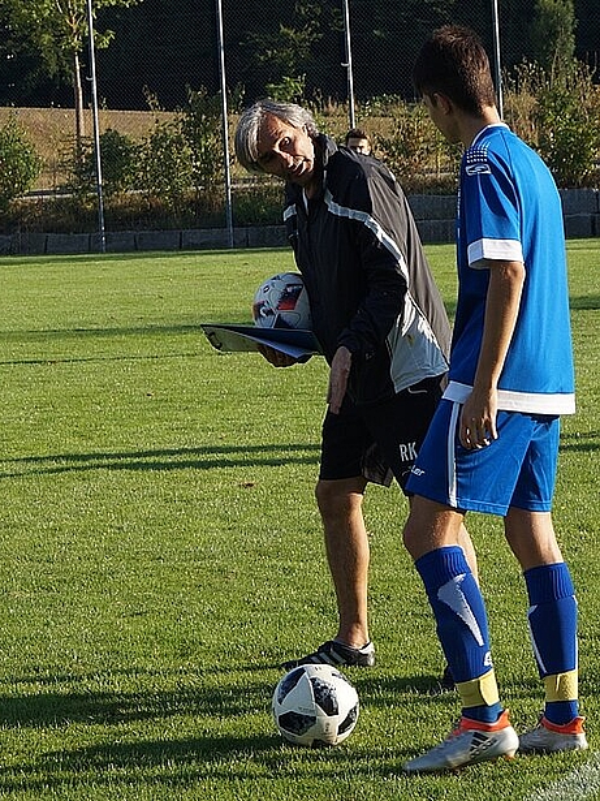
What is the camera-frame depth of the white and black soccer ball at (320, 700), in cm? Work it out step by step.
Opposite edges: (271, 705), (359, 705)
Real size across the line of sight: about 24.5 cm
Size in pixels = 359 - 271 = 88 px
Focal length: about 1480 px
Depth = focal length * real size / size in pixels = 1480 * 24.5 / 88 = 412.0 cm
